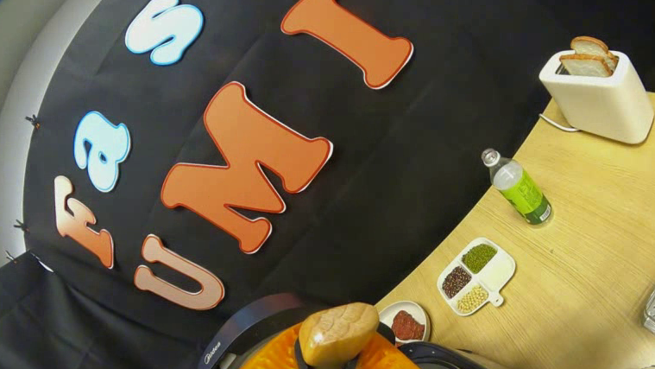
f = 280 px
i need the depth for the surface at (195, 196)
(in inches) Roughly is fine. Don't use digits.
Answer: Twenty-six inches
Camera-to-surface at (245, 41) range in inches? Roughly is fine. Don't use digits.
Answer: Twenty-two inches
Determine whether the surface at (119, 322) is positioned farther from the camera than the surface at (407, 41). Yes or no?
Answer: Yes
